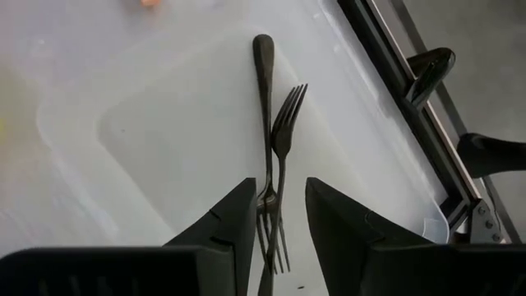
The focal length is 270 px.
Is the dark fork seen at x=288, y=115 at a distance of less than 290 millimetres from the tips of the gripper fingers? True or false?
True
